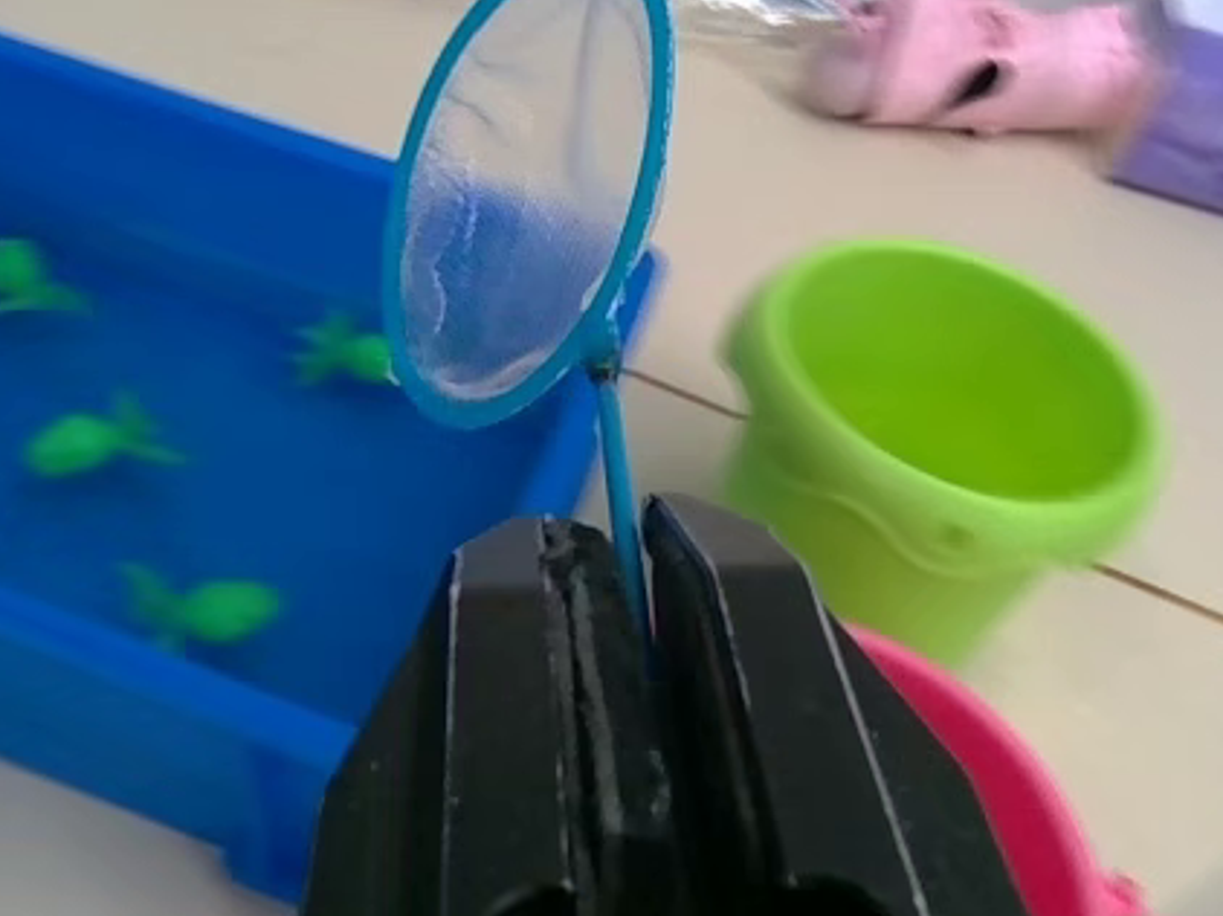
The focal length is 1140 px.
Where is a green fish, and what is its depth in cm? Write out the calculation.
Position in the image: (82, 442)
Endpoints: (31, 441), (155, 427)
Apparent size = √((155 - 31)² + (441 - 427)²) = 125 px
Physical size ≈ 3.2 cm
Distance = focal length · physical size / apparent size = 1140 · 3.2 / 125 = 29.2 cm
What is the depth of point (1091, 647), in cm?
34.8
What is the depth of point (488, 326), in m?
0.18
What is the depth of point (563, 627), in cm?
7.2
